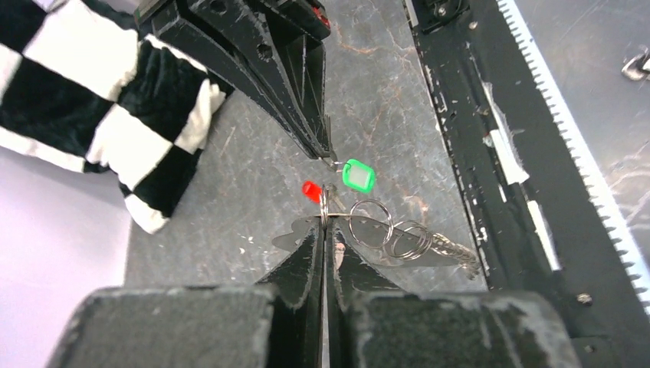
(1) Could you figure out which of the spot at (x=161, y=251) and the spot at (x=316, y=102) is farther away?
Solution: the spot at (x=161, y=251)
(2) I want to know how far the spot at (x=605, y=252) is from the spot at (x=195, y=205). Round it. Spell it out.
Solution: sixty-two centimetres
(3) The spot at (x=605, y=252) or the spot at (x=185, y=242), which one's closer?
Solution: the spot at (x=605, y=252)
